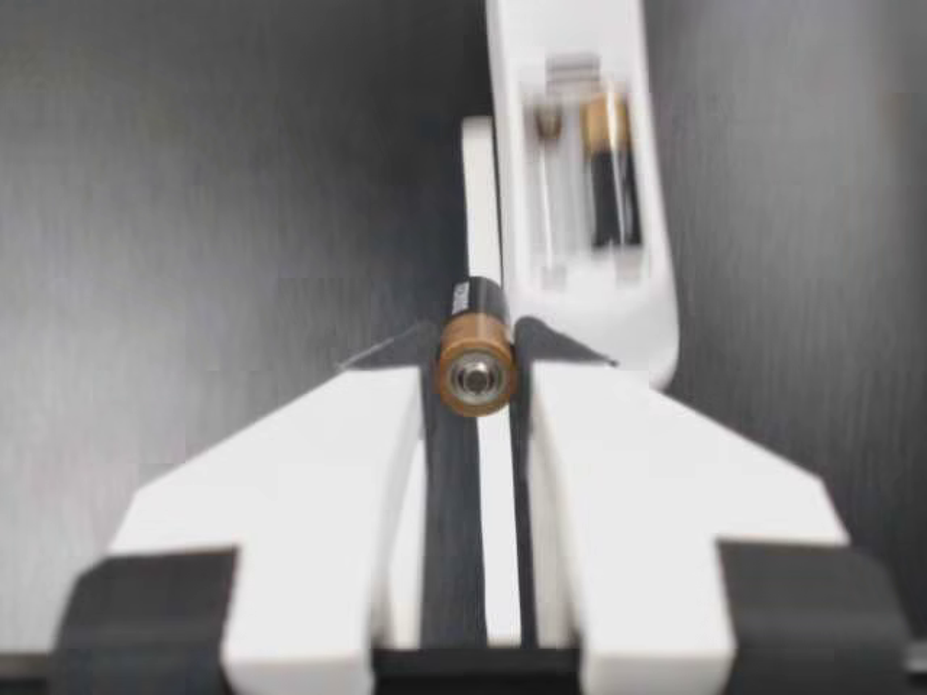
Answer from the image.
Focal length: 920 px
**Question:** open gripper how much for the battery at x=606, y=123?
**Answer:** Approx. 12 millimetres.

